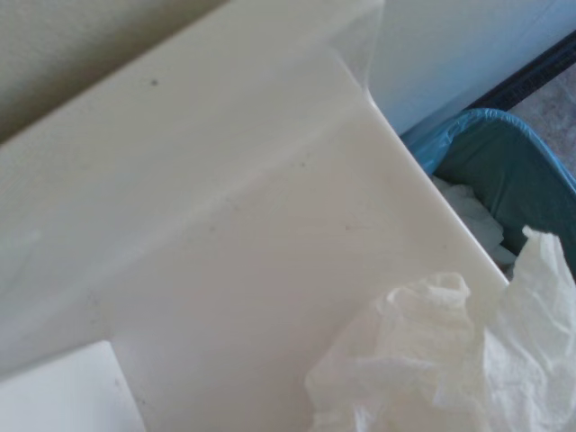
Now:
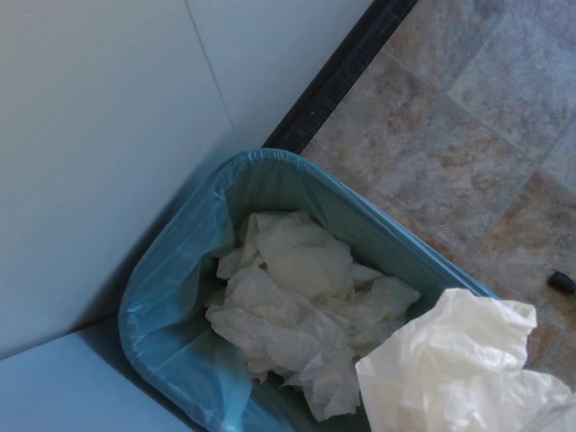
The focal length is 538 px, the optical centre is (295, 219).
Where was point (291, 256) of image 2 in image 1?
hidden
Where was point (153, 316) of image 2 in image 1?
hidden
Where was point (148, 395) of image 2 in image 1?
hidden
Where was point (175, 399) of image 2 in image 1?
hidden
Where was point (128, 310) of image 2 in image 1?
hidden
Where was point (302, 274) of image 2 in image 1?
hidden
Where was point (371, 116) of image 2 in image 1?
hidden
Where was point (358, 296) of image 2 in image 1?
hidden
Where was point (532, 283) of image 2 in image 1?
out of view
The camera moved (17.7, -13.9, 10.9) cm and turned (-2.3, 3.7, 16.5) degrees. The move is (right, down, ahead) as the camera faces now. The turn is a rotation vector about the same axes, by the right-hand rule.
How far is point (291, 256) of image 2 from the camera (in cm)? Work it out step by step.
Match in image 1: hidden, so can't triangulate
Depth ≈ 73.1 cm
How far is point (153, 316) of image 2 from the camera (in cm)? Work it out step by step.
Match in image 1: hidden, so can't triangulate
Depth ≈ 55.8 cm
